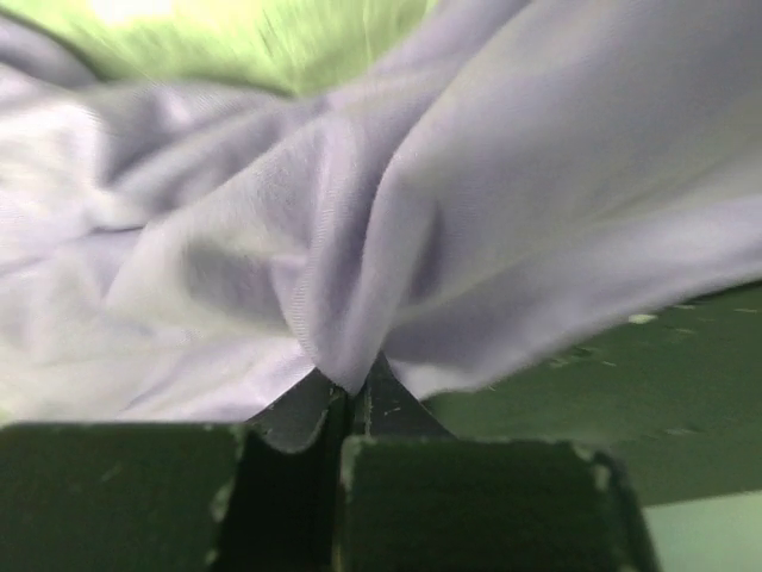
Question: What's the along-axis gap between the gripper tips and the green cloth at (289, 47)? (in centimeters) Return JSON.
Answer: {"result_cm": 4.2}

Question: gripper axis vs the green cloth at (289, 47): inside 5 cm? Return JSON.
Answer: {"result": false}

